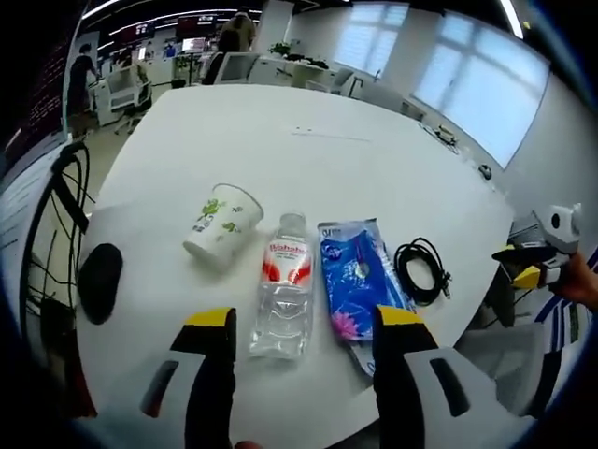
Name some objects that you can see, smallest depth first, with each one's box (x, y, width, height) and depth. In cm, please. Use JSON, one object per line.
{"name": "clear plastic water bottle", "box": [250, 212, 63, 146], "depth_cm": 16.0}
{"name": "white paper cup", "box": [183, 183, 80, 87], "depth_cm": 18.6}
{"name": "blue plastic packet", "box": [319, 219, 94, 122], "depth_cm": 21.7}
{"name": "coiled black cable", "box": [393, 238, 58, 68], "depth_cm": 29.9}
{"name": "office chair", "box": [358, 80, 46, 33], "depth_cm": 139.5}
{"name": "office chair", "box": [306, 67, 48, 28], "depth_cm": 202.8}

